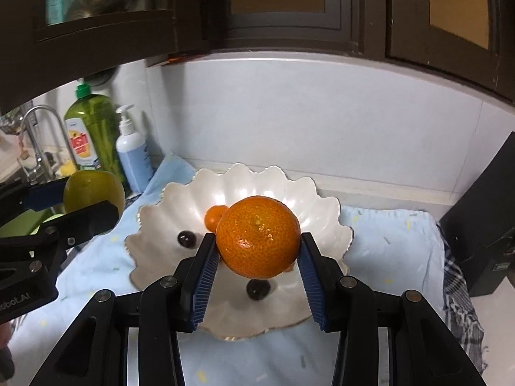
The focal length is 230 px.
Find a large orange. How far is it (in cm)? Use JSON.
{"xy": [258, 237], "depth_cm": 10.3}
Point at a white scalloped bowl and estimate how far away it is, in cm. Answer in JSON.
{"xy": [188, 196], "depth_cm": 36.3}
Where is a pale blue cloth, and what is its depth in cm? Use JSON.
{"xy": [384, 229], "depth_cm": 32.4}
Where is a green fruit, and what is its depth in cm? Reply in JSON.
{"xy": [93, 190], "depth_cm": 11.6}
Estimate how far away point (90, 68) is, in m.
0.194
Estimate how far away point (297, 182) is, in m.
0.362
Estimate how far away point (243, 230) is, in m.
0.105
